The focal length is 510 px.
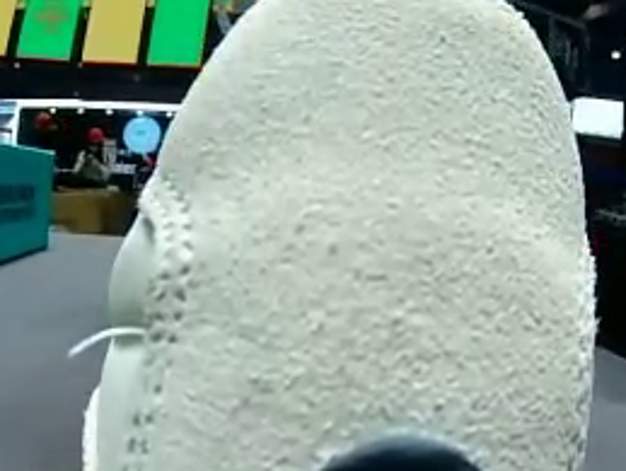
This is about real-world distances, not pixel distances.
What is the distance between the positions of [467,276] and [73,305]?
386 mm

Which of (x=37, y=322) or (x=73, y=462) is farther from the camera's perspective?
(x=37, y=322)

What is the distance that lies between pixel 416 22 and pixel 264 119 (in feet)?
0.079

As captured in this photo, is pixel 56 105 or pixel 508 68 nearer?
pixel 508 68

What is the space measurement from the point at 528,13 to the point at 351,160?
302.0 centimetres

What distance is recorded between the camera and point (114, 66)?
15.451 ft

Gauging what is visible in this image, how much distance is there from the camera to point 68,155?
4411 millimetres

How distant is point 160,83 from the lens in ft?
15.785

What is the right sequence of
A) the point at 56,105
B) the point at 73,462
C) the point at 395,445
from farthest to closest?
the point at 56,105
the point at 73,462
the point at 395,445

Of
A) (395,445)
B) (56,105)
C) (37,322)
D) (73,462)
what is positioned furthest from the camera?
(56,105)

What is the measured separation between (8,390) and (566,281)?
236 millimetres

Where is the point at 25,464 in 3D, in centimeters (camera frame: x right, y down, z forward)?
(-10.1, 7.7, 14.5)

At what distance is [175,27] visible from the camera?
192.01 inches

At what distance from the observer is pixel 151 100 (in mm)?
4764

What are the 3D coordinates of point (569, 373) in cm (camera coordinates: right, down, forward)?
(3.0, 1.5, 5.3)

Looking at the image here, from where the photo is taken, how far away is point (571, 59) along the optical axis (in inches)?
102.58

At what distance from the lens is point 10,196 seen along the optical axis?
0.530 meters

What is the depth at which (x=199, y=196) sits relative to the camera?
5.7cm

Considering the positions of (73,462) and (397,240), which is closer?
(397,240)

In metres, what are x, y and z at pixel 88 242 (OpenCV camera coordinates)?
(-0.366, 0.004, 0.782)

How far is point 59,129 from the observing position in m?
4.397

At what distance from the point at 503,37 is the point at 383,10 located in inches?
0.68

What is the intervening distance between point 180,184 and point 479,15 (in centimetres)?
4.6
